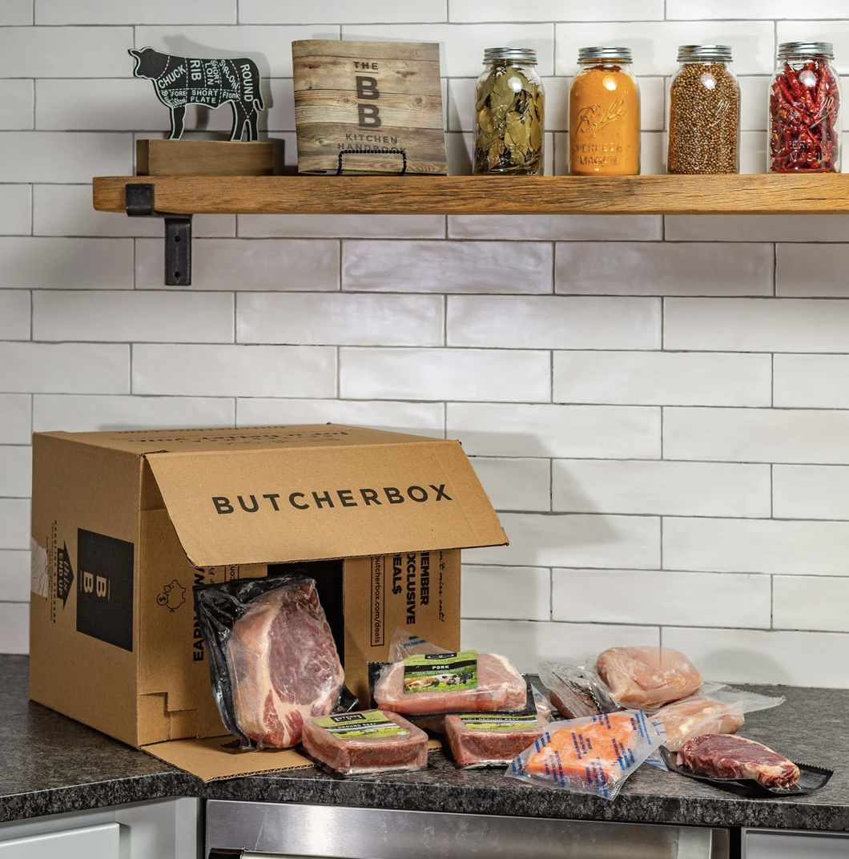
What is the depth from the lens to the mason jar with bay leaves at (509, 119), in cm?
345.5
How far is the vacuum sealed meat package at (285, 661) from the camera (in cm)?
320.5
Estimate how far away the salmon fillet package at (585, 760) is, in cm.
315.4
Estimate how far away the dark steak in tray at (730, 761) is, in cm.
315.8
